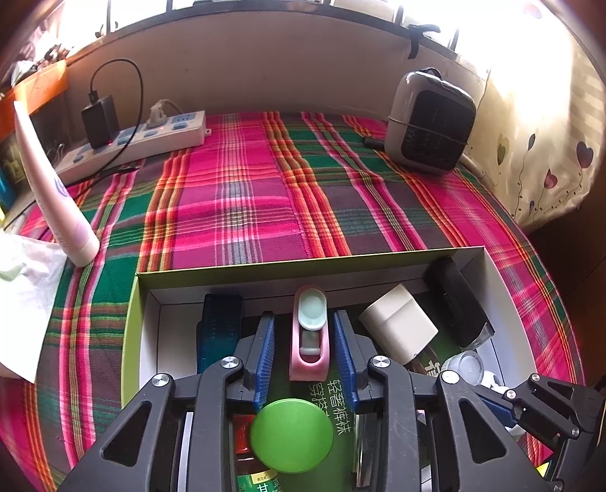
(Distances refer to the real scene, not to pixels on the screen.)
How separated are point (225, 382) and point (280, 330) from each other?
0.204ft

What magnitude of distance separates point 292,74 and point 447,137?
0.281 metres

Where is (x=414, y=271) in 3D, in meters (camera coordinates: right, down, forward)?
(0.076, 0.009, 0.145)

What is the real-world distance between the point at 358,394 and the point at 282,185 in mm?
186

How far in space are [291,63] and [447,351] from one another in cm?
45.4

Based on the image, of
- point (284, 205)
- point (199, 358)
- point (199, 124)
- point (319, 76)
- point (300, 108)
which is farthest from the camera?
point (300, 108)

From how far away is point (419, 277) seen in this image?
0.502ft

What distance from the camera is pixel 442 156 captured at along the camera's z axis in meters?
0.249

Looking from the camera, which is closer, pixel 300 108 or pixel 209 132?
pixel 209 132

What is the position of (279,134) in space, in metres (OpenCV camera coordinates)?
(-0.031, -0.166, 0.283)

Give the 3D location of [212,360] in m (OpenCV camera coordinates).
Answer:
(-0.043, 0.049, 0.098)

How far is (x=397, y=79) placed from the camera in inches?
12.99

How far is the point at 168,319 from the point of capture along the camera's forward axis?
12.1 cm

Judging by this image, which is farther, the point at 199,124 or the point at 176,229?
the point at 199,124

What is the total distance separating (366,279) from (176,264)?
127 millimetres

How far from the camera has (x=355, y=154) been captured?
27.4cm

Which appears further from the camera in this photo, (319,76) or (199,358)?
(319,76)

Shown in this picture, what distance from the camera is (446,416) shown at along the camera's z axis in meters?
0.048

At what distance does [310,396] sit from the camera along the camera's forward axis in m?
0.108

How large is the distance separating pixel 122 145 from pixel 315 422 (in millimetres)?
336

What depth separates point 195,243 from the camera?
0.519ft

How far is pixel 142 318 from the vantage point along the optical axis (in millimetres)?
98

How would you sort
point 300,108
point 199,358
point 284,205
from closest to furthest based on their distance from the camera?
point 199,358 < point 284,205 < point 300,108
